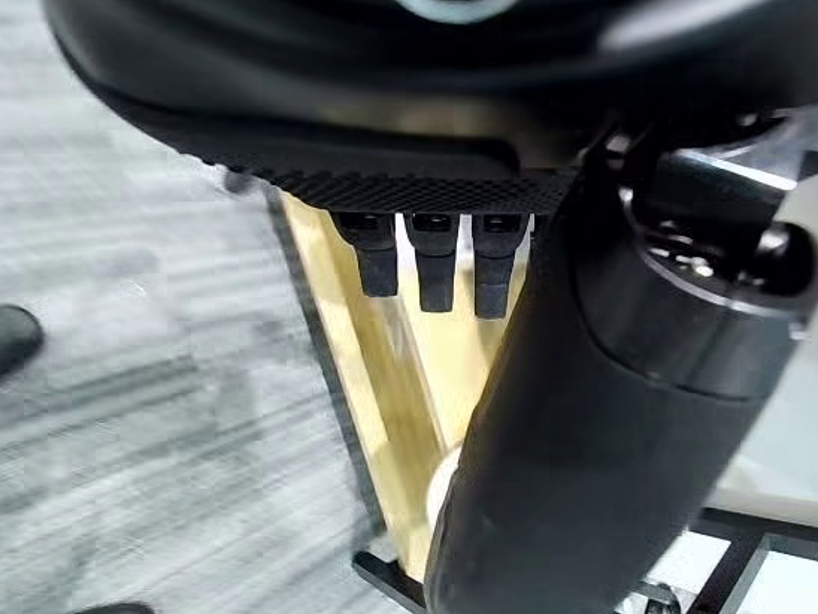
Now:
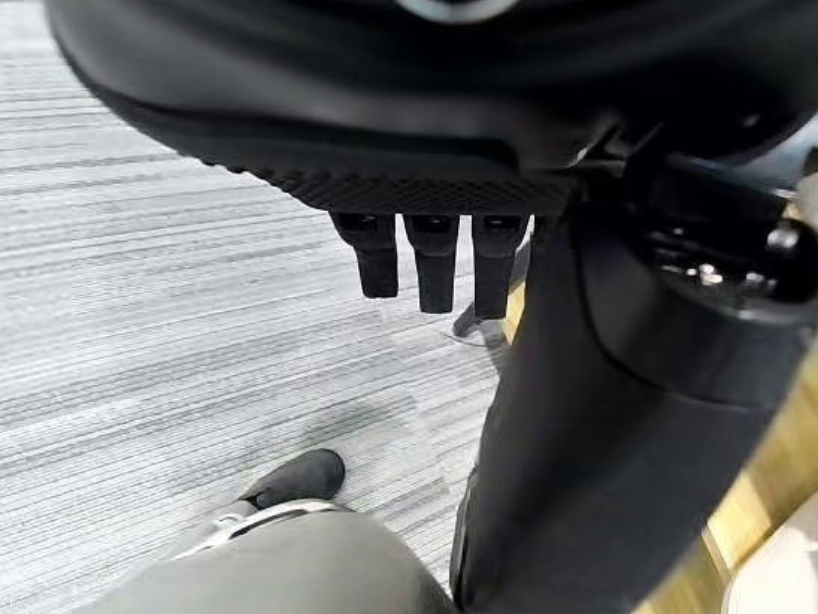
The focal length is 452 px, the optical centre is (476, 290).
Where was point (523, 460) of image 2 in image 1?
on the gripper
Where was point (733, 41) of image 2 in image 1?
on the gripper
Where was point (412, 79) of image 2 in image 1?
on the gripper
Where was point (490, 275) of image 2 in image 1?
on the gripper
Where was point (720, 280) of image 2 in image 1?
on the gripper
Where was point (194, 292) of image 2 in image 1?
out of view
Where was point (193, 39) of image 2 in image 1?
on the gripper
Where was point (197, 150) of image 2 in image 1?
on the gripper
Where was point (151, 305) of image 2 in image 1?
out of view
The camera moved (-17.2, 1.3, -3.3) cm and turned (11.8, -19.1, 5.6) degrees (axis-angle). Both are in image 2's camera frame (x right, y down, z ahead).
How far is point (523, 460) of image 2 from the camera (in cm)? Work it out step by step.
Same point in image 1: it moves with the camera, so can't triangulate
Depth by eye ≈ 6.9 cm
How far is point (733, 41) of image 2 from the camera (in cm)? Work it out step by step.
Same point in image 1: it moves with the camera, so can't triangulate
Depth by eye ≈ 4.5 cm
